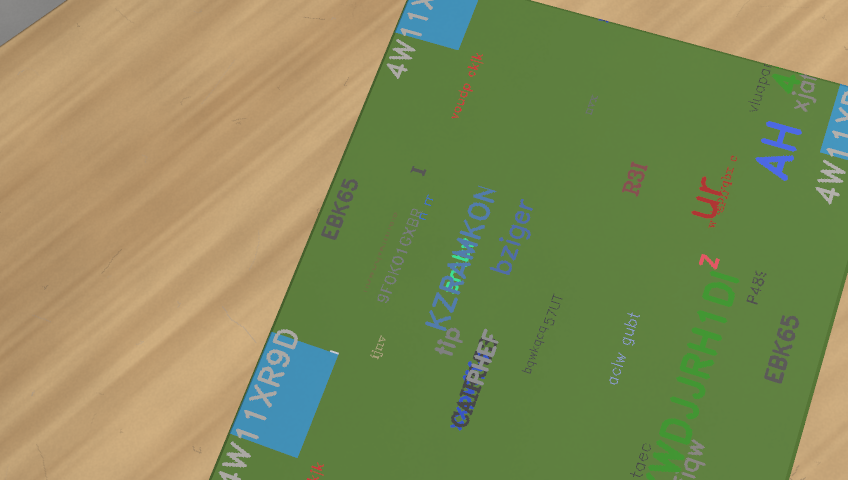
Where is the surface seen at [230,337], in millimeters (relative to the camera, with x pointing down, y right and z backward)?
(28, -56, -372)

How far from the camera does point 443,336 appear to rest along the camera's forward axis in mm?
264

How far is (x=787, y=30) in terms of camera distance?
0.38 m

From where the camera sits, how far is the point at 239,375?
1.206 ft

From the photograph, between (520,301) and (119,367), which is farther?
(119,367)

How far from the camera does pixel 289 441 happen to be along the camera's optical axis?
0.26 metres

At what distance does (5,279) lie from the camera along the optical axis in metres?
0.39

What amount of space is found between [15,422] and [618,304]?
7.73 inches

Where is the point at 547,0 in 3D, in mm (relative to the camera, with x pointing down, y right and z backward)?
(-74, 38, -396)

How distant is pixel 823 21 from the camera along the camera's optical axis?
1.258ft

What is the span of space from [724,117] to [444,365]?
0.08 m

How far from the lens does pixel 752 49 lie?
38.3cm

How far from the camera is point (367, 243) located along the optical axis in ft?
0.89

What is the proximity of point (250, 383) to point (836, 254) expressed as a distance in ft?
0.41

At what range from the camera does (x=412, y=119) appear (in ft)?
0.92

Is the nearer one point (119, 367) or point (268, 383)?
point (268, 383)

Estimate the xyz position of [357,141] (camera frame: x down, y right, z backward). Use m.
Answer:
(-0.022, -0.015, -0.280)

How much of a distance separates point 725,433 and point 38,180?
237 millimetres

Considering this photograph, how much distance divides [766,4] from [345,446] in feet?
0.69
